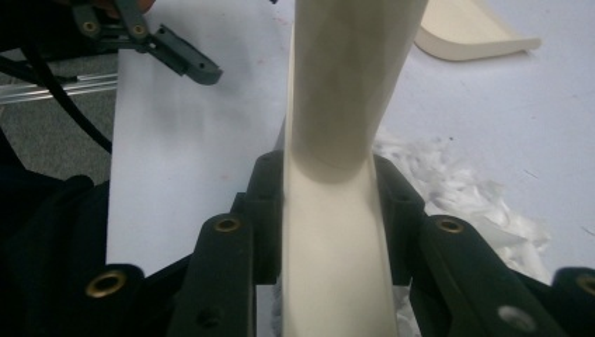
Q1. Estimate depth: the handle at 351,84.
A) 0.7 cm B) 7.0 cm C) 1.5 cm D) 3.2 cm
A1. B

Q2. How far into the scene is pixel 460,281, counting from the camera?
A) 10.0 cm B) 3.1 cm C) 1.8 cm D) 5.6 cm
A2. D

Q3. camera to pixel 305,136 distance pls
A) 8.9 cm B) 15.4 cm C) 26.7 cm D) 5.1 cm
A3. A

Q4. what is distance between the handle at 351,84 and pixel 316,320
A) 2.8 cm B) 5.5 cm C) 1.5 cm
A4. B

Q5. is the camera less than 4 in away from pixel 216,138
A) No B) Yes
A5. A

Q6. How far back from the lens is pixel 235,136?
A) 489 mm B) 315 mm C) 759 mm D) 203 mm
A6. D

